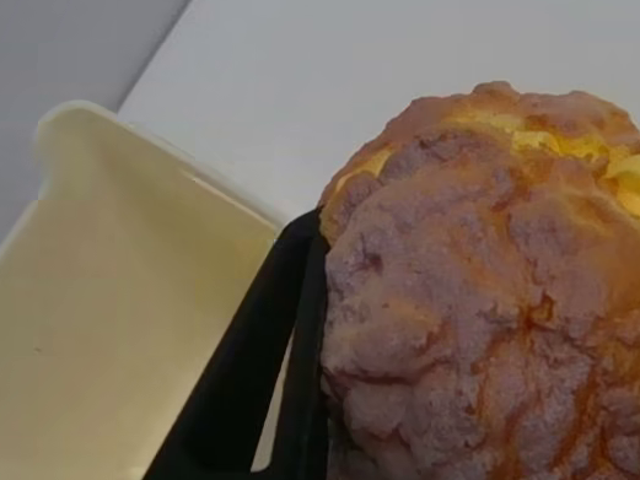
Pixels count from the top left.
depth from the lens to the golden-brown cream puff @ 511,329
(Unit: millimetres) The depth is 94mm.
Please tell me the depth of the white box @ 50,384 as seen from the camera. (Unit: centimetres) Maybe 26.2cm.
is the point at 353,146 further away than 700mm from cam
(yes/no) no
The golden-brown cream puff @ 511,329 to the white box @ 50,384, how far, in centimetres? Looks like 20.2cm.
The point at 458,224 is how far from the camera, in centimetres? It's about 10.2cm away.
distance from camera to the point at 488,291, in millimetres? 95mm.
